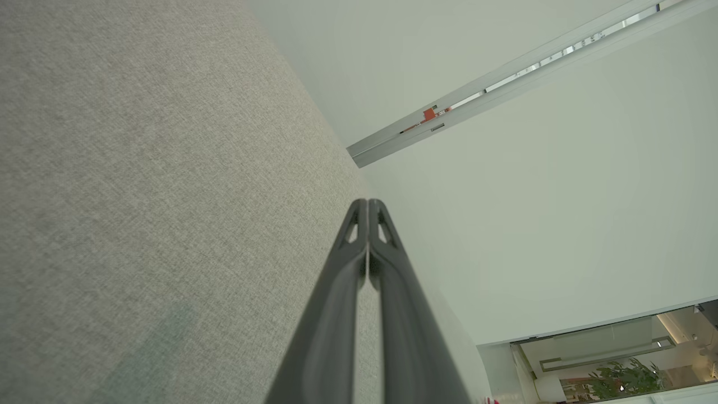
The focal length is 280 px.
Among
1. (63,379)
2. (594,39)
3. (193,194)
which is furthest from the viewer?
(594,39)

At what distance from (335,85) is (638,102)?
71.2 centimetres

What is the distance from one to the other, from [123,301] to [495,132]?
0.75 metres

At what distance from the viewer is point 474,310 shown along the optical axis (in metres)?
1.06

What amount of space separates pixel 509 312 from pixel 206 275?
1.17 m

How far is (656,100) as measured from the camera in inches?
23.39

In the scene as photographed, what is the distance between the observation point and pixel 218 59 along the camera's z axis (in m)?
0.25

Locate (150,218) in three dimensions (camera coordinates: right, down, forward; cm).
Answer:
(-11.6, 1.4, 15.1)

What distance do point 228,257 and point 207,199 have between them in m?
0.04

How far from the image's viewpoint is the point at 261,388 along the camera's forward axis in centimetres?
16.9

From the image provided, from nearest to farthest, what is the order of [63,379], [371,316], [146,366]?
[63,379]
[146,366]
[371,316]

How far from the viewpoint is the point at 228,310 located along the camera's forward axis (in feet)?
0.55

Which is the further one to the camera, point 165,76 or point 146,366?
point 165,76

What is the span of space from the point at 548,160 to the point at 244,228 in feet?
2.55

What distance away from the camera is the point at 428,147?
2.414ft

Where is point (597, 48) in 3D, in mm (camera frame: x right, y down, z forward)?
(513, -310, 564)

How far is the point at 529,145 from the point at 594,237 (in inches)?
15.55

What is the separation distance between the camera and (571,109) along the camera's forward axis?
0.63m

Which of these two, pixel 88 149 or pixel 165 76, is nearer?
pixel 88 149

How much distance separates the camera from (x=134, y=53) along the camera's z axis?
0.18 metres

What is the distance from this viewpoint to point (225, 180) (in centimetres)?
20.2

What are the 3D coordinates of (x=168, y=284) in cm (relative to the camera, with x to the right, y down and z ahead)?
(-10.3, 5.0, 14.6)
